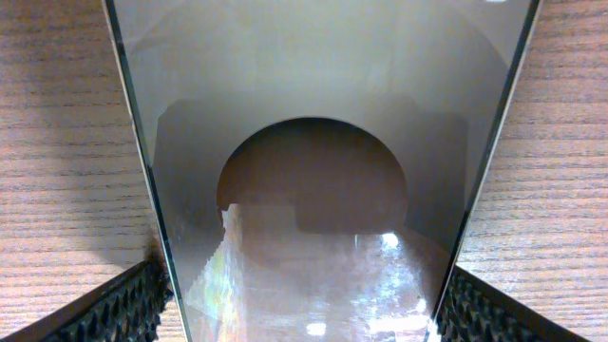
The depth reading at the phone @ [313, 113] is 7.2 centimeters.
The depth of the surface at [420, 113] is 7.3 centimeters.
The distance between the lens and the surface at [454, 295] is 8.5 centimeters.
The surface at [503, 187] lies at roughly 8.2 centimeters from the camera.
